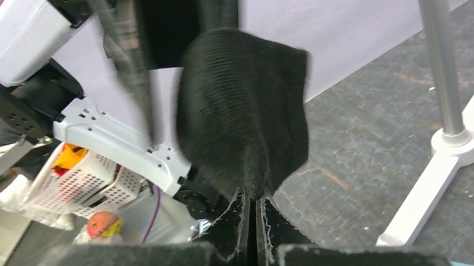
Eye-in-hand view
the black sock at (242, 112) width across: 6.8 cm
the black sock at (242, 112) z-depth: 13.0 cm
